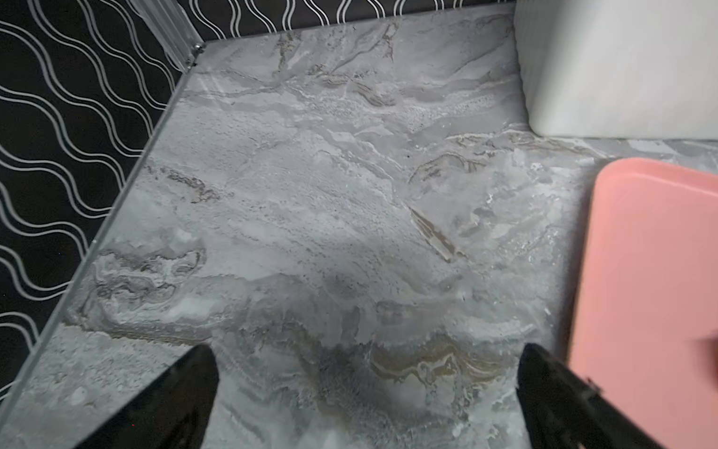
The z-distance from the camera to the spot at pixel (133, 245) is 28.7 cm.
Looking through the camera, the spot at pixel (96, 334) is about 25.3 cm away.
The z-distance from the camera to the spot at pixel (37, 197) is 27.7 cm.
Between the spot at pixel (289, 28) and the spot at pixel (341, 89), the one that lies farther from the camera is the spot at pixel (289, 28).
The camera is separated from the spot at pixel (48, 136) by 28.1 cm.
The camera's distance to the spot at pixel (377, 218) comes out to 25.3 cm.
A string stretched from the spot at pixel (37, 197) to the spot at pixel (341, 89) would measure 28.8 cm.
